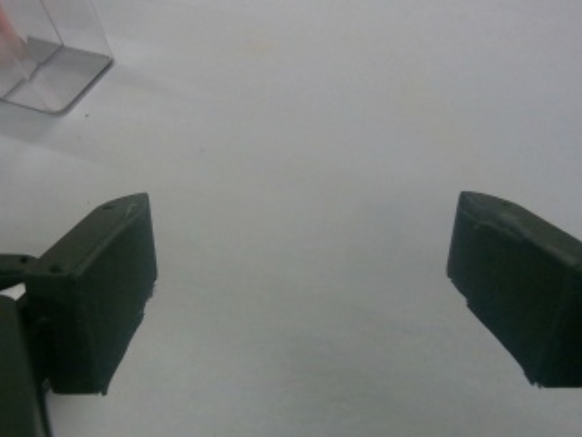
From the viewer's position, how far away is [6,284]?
129mm

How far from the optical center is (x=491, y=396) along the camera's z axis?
14.3cm

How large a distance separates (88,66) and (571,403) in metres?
0.295

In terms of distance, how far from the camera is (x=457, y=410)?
0.141 meters

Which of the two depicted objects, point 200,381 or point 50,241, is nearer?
point 200,381

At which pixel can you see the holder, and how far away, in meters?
(26,62), 0.201 meters

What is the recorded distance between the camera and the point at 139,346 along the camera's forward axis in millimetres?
151

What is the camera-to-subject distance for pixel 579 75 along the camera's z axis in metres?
0.241

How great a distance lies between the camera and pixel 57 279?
0.064m

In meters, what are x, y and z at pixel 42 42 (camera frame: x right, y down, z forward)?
(-0.133, -0.094, 0.205)

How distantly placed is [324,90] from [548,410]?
0.184 meters

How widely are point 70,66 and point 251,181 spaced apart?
14.1 centimetres

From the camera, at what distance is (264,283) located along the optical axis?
0.167 metres

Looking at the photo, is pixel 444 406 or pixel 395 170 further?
pixel 395 170

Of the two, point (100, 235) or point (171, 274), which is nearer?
point (100, 235)

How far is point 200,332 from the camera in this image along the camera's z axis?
0.155 meters

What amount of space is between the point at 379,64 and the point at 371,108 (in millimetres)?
41

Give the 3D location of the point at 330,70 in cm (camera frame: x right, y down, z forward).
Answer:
(2.4, -9.2, 24.5)
